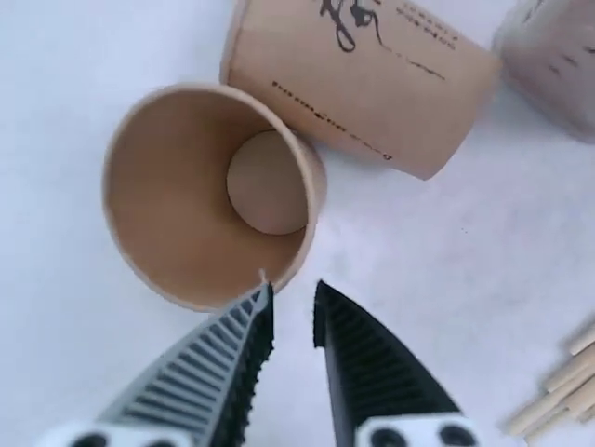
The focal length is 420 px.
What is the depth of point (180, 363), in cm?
9.9
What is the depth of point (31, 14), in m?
0.213
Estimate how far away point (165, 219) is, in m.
0.171
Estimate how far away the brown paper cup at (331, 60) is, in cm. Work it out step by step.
True size ≈ 8.5 cm
Edge pixels: (231, 25), (477, 111)
Size in the image = √((477 − 231)² + (111 − 25)²) = 261 px
Depth = focal length × true size / size in the image = 420 × 8.5 / 261 = 13.7 cm
